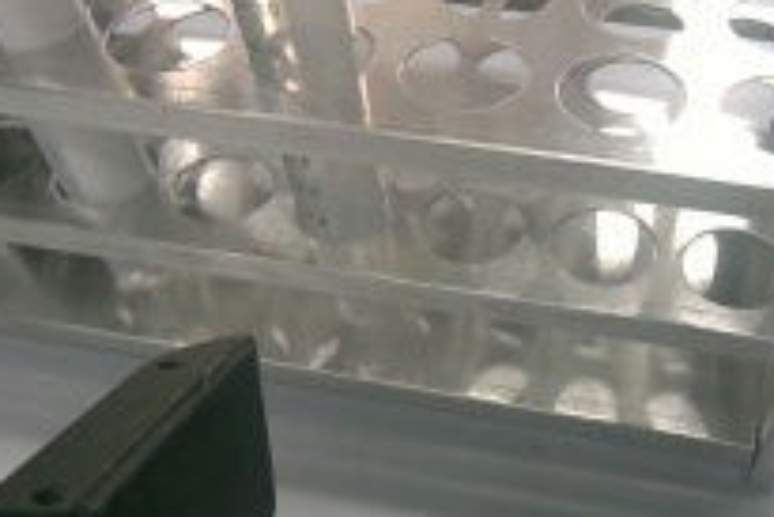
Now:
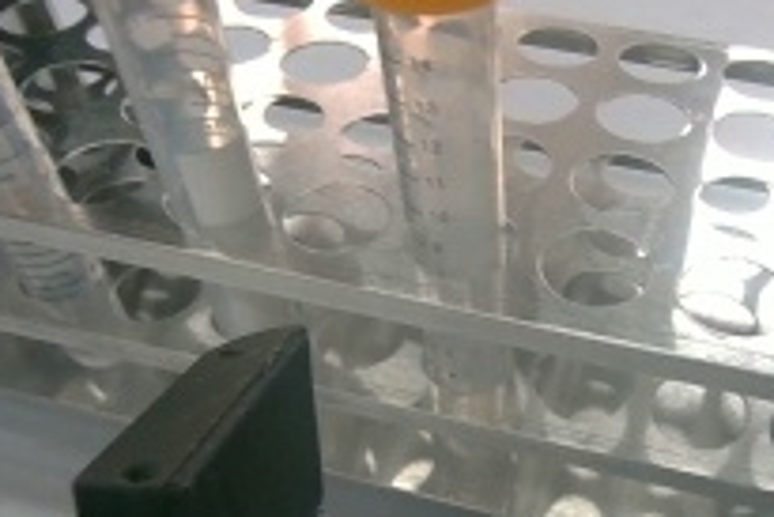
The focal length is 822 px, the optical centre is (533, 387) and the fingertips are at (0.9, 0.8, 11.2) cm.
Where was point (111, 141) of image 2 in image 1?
out of view
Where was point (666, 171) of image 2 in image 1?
out of view
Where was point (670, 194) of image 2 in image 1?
out of view
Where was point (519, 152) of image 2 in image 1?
out of view
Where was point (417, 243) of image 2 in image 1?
[261, 54]
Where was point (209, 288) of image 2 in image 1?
[39, 133]
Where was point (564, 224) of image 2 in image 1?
[431, 31]
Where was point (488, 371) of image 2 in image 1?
[365, 205]
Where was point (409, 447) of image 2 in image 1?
[323, 322]
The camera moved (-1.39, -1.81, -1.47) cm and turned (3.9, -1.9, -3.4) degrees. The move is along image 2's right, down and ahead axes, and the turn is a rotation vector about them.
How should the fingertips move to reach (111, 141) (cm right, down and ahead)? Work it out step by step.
In image 1: out of view, so can't triangulate
Depth ≈ 15.7 cm
Right of the camera = (x − centre x) × depth / focal length = (111 − 533) × 15.7 / 822 = -8.1 cm
Down from the camera = (y − centre y) × depth / focal length = (141 − 387) × 15.7 / 822 = -4.7 cm
From the fingertips = (right, down, depth) − fingertips = (-8.1, -4.7, 15.7) − (0.9, 0.8, 11.2) = (-9.0, -5.5, 4.5) cm
Would the fingertips close on that exact spot? no
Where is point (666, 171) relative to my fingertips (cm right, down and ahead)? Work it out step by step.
In image 1: out of view, so can't triangulate
Depth ≈ 15.6 cm
Right of the camera = (x − centre x) × depth / focal length = (666 − 533) × 15.6 / 822 = 2.5 cm
Down from the camera = (y − centre y) × depth / focal length = (171 − 387) × 15.6 / 822 = -4.1 cm
From the fingertips = (right, down, depth) − fingertips = (2.5, -4.1, 15.6) − (0.9, 0.8, 11.2) = (1.6, -4.9, 4.4) cm
Would the fingertips close on that exact spot? no
